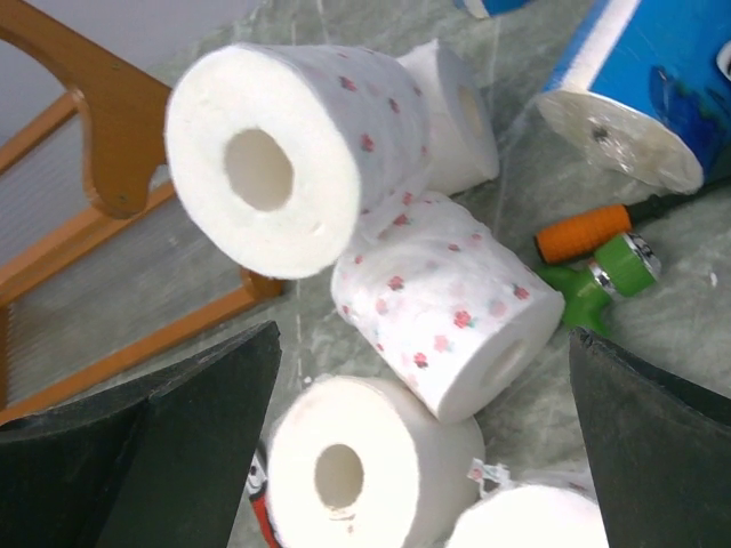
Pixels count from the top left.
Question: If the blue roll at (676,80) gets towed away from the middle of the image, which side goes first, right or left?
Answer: right

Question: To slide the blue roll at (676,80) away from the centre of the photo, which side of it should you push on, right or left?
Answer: left

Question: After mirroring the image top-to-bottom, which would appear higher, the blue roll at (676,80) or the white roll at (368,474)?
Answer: the white roll

